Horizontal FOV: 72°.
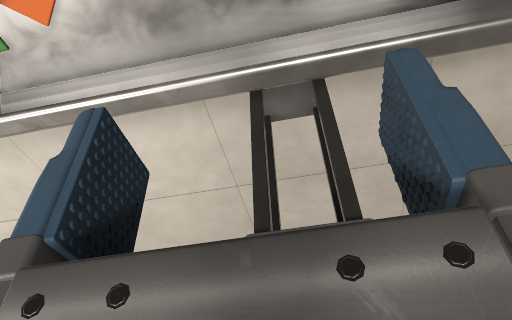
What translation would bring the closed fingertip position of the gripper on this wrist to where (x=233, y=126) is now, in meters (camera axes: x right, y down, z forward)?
(-0.097, -0.133, 1.425)

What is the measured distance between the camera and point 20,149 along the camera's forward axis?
161.8 centimetres

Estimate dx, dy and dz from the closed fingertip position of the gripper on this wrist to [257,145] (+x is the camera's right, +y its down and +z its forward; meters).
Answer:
(0.005, -0.012, 0.520)

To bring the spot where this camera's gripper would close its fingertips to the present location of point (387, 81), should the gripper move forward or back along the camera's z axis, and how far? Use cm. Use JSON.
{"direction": "back", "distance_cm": 1.9}

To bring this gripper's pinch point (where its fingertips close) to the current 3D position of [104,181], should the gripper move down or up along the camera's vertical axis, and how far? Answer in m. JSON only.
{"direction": "down", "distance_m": 0.021}

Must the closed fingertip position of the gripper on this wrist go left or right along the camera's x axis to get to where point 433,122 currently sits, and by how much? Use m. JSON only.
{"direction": "right", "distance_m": 0.046}

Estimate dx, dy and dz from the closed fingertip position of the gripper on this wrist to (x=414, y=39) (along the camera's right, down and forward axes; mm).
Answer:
(193, -131, 295)

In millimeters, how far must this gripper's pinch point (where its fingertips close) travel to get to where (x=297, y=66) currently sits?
337

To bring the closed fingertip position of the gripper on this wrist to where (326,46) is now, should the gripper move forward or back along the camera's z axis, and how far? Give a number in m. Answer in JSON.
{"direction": "forward", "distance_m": 0.315}

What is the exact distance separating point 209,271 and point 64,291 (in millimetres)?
30

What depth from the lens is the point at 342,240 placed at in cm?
6.5

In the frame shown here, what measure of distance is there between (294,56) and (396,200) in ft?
5.841

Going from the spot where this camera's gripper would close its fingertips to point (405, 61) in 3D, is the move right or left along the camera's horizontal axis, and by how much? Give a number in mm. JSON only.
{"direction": "right", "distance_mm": 46}

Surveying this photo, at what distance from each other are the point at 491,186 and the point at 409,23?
1.428 ft

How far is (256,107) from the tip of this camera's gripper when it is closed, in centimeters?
60.0

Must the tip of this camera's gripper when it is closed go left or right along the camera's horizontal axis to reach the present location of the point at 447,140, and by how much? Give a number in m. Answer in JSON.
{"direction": "right", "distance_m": 0.047}

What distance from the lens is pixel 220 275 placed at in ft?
0.213

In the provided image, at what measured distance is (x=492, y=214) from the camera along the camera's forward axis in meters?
0.069

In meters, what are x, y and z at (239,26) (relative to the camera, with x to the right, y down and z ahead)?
(-0.022, -0.181, 0.478)

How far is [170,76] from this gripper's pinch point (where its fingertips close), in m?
0.373
